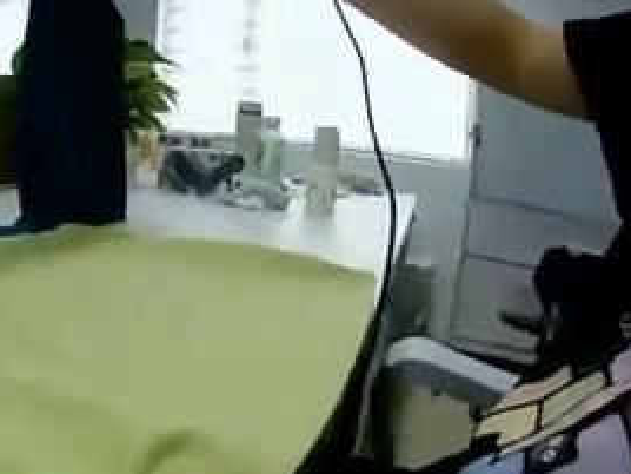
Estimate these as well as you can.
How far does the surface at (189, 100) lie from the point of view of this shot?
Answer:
about 2.68 metres
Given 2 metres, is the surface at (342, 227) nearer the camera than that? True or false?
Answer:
true
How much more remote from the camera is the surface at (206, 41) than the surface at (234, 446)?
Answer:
about 2.46 metres
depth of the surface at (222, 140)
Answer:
about 2.61 metres
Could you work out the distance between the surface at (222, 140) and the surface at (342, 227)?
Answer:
about 2.00 metres
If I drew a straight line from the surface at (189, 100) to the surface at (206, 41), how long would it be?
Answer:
about 0.36 metres
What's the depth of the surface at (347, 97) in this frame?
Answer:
about 2.47 metres
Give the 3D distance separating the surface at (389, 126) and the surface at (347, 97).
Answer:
about 0.26 metres
